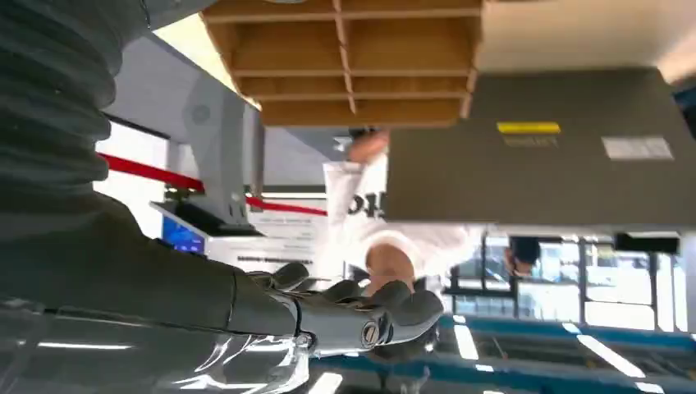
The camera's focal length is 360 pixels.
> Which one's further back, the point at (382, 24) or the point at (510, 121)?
The point at (510, 121).
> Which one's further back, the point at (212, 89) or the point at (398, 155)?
The point at (212, 89).
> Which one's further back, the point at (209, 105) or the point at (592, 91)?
The point at (209, 105).
